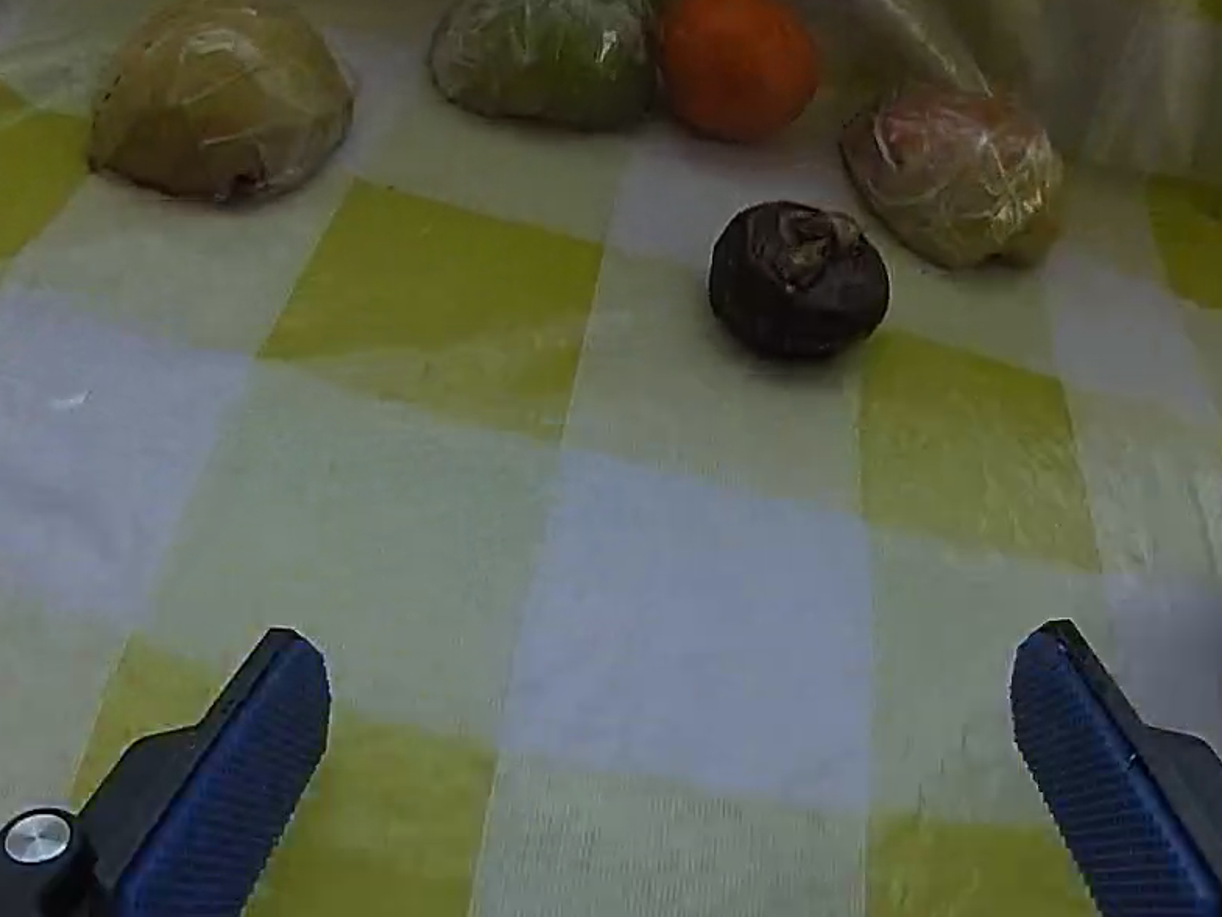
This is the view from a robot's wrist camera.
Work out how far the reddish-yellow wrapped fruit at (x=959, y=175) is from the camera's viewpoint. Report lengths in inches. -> About 9.0 inches from the camera.
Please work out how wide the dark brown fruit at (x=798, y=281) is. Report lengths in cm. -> Just about 3.7 centimetres.
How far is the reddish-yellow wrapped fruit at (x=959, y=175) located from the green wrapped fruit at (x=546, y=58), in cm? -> It comes to 10.4 centimetres.
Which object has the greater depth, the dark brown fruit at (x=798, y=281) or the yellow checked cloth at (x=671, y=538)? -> That's the dark brown fruit.
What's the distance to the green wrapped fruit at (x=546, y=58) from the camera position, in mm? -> The depth is 214 millimetres.
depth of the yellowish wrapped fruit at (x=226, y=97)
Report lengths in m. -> The yellowish wrapped fruit at (x=226, y=97) sits about 0.174 metres away.
